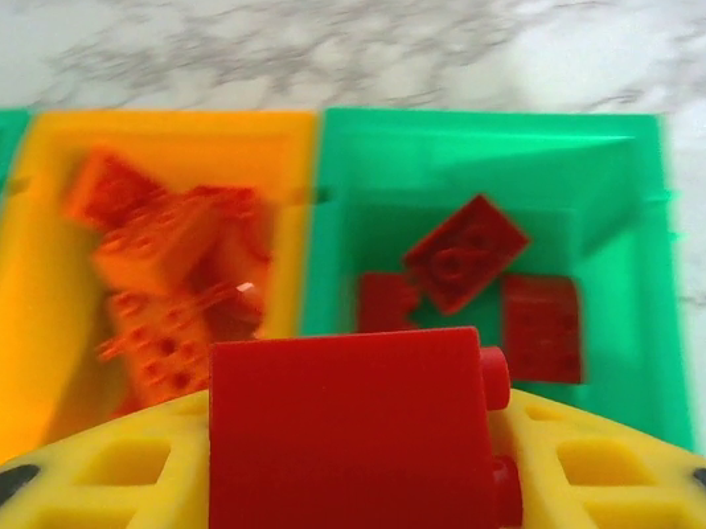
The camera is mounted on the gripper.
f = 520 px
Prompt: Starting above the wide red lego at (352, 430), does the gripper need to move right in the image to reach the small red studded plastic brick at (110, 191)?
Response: No

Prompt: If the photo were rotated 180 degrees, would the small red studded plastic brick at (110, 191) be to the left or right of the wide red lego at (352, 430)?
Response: Right

